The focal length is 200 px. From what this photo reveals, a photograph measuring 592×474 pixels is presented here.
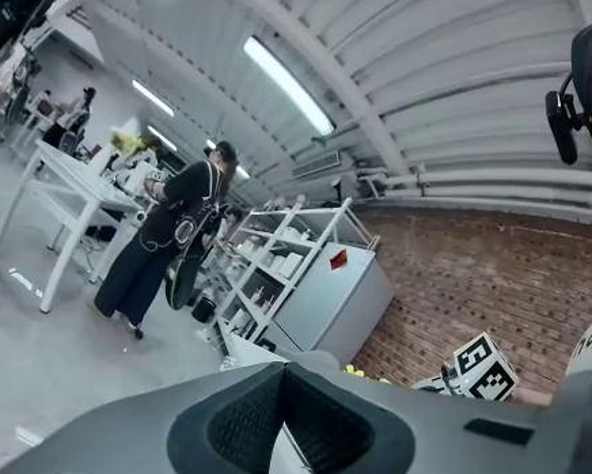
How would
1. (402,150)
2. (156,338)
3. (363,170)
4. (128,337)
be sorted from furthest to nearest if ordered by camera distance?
(363,170) > (402,150) > (156,338) > (128,337)

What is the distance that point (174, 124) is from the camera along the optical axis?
4168 millimetres

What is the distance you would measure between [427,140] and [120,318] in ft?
10.482

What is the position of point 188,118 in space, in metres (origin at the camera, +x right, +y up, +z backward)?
(-2.406, 2.776, -4.094)

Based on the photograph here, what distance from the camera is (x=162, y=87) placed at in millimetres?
3472

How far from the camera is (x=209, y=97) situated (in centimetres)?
298.6

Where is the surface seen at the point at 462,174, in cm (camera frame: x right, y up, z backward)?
(140.8, 55.9, -148.9)

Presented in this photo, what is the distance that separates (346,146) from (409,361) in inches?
101.41

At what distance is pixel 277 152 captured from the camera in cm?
364.3

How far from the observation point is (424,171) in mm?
1819

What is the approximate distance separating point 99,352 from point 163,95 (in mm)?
5186

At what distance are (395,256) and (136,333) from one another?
7.893ft

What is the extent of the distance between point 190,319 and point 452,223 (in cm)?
296.1

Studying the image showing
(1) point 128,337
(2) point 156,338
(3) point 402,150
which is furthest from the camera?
(3) point 402,150

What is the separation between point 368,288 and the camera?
144.0 centimetres

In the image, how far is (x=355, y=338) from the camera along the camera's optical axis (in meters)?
1.458

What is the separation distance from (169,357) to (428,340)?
1.953m

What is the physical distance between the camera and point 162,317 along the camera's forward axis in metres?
1.673

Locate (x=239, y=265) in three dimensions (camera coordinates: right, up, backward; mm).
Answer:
(-822, -410, -2904)

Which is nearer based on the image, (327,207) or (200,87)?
(327,207)

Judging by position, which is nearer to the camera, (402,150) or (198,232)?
(198,232)

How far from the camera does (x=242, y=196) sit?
5.060m

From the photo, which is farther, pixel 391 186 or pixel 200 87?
pixel 200 87
